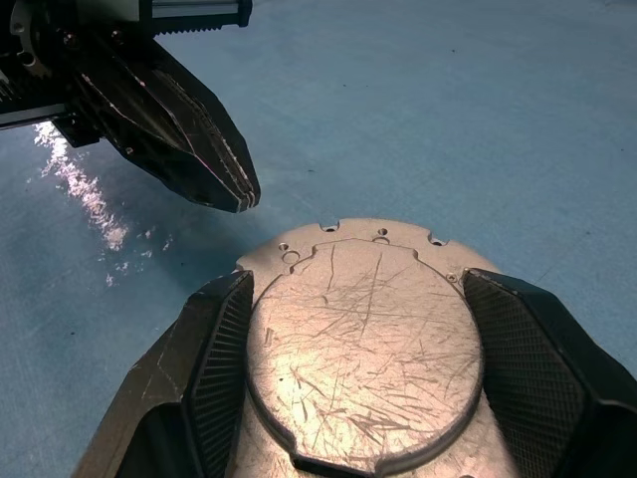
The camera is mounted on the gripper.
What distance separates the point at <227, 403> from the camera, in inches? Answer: It's about 3 inches away.
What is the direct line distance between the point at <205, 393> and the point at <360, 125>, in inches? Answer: My estimate is 8 inches.
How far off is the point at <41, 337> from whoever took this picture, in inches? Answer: 6 inches from the camera.
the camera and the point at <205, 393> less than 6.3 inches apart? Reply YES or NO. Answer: YES.
